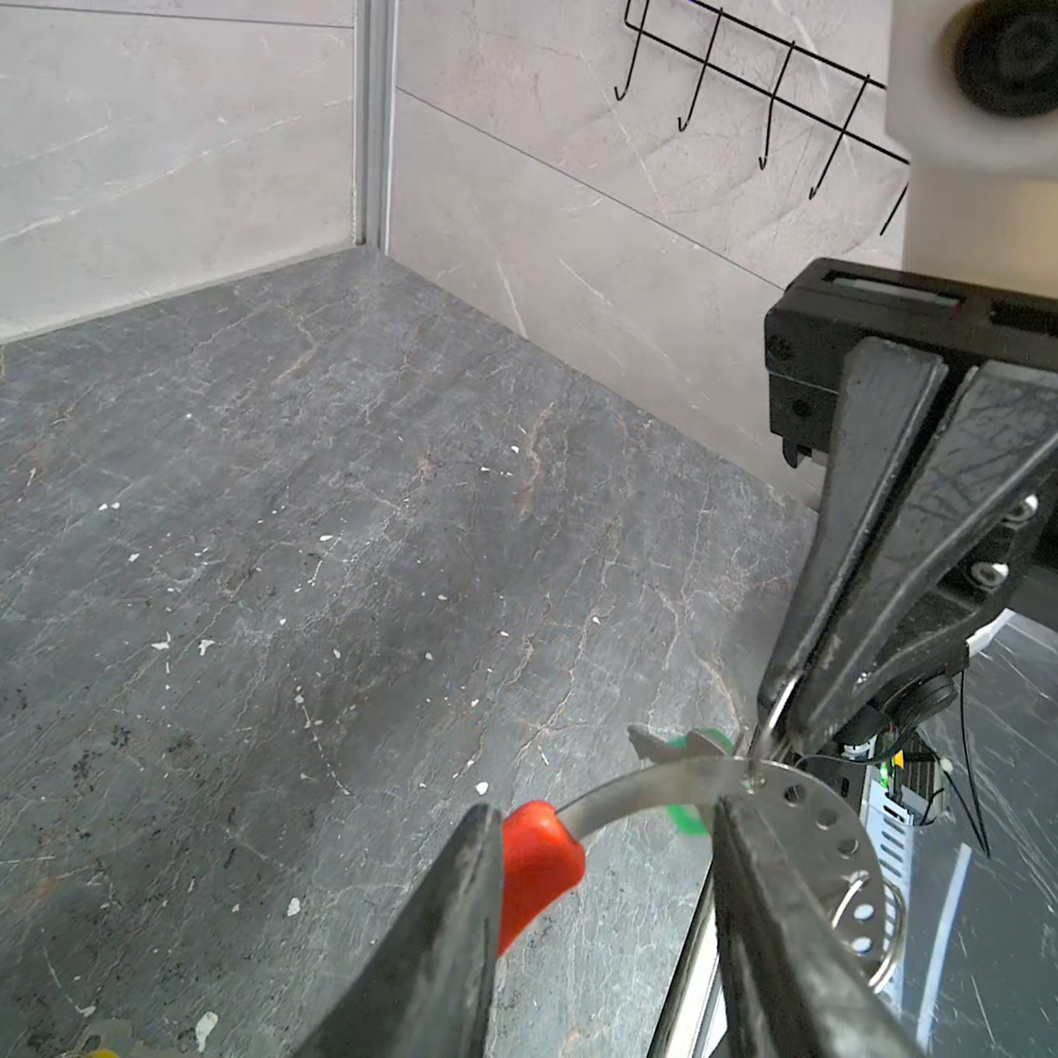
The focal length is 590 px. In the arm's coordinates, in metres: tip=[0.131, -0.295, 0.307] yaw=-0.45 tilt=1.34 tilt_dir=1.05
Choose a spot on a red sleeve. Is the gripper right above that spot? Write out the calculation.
Red sleeve: at (539, 858)
Going straight down, the gripper lands at: (581, 882)
Gap right in the image ≈ -0.008 m
Gap up in the image ≈ 0.003 m
Image right, in the arm's axes = (cos(yaw), sin(yaw)) = (cos(-0.45), sin(-0.45)) = (0.900, -0.435)
Image up, in the arm's axes = (-sin(yaw), cos(yaw)) = (0.435, 0.900)
Move = gap right × image right + gap up × image up = -0.008 × (0.900, -0.435) + 0.003 × (0.435, 0.900) = (-0.006, 0.006) m
Goal = tip + move = (0.131, -0.295) + (-0.006, 0.006) = (0.125, -0.289) m
Distance to move = √((-0.006)² + 0.006²) = 0.008 m
Lined up (within 0.02 m)? 0.008 < 0.02, so yes
